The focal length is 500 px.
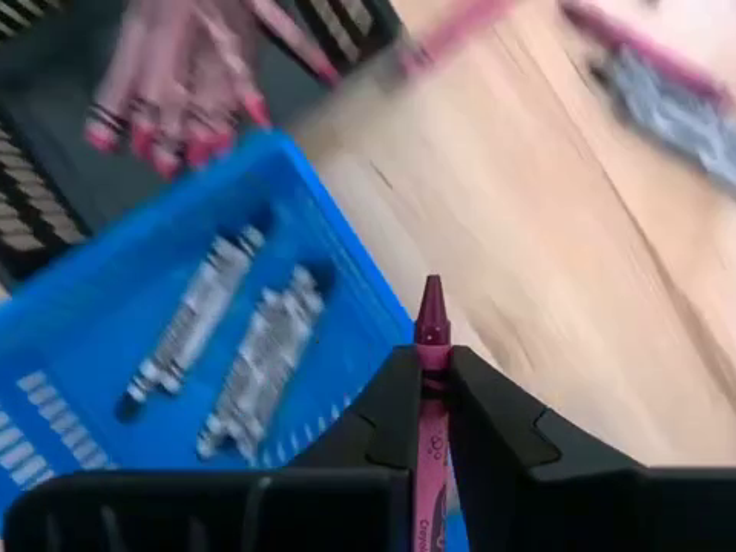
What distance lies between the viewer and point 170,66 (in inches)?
7.93

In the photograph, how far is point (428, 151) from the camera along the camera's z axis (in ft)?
0.720

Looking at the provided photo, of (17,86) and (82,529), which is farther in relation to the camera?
(17,86)

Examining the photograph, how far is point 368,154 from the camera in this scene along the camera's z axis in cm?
21.8

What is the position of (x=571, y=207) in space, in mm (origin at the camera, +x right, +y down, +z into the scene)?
(93, -31, 224)

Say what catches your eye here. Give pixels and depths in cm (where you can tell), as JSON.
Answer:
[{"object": "wrapped shaft", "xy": [430, 402]}, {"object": "dark maroon crayon", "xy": [430, 325], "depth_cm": 10.2}]

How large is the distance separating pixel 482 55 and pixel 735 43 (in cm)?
12.1

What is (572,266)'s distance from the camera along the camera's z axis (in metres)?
0.226

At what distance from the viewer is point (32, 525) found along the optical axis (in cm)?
3.7

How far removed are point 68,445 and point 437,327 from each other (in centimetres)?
17.6

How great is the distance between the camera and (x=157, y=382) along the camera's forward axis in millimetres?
215

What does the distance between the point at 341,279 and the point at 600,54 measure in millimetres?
154

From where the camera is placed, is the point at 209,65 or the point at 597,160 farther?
the point at 597,160

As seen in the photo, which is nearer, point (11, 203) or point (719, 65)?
point (11, 203)

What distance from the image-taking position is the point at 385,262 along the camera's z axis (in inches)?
8.75

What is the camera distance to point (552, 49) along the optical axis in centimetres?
21.9

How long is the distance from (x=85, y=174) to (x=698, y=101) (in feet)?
0.878

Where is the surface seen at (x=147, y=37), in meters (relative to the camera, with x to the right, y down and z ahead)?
(-0.087, -0.095, 0.201)
